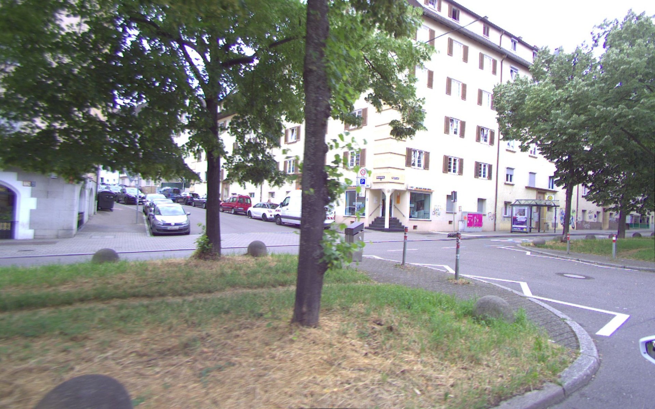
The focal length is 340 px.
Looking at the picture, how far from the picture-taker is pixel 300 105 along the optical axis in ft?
10.5

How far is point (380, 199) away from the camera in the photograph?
25756 mm

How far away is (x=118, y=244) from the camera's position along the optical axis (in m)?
12.4

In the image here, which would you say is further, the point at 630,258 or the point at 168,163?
the point at 630,258

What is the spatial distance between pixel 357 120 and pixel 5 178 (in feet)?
50.7

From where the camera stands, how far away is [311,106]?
3.14 metres

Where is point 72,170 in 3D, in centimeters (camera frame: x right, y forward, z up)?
(-389, 506, 53)

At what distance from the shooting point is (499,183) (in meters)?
30.8

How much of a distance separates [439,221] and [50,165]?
25179 millimetres

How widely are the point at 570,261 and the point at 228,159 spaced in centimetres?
1116

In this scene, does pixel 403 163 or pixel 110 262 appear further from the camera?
pixel 403 163

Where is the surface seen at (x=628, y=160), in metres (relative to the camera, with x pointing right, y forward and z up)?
(12.58, 14.15, 1.91)

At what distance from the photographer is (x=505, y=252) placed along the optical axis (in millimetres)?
12723

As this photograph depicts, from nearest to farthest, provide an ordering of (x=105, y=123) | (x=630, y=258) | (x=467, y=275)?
(x=105, y=123) → (x=467, y=275) → (x=630, y=258)

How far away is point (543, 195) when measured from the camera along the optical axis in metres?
31.5

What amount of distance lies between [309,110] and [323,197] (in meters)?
0.80

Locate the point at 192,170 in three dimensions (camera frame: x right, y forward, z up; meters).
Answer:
(-2.16, 5.27, 0.55)

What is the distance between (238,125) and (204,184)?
2048 millimetres

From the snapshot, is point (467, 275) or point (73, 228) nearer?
point (467, 275)

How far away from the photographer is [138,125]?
4.94 m

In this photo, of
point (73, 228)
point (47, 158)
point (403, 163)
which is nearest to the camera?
point (47, 158)

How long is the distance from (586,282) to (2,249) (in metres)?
16.1

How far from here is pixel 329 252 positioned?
3.28 metres
